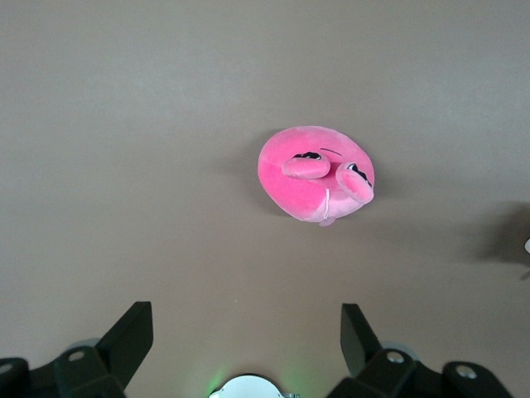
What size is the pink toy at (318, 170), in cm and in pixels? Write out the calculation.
Actual size ≈ 15.7 cm
Edge pixels: (270, 196), (360, 148)
Size in pixels = √((360 - 270)² + (196 - 148)²) = 102 px
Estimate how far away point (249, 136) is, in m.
0.568
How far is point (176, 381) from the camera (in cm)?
69.5
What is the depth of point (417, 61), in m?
0.522
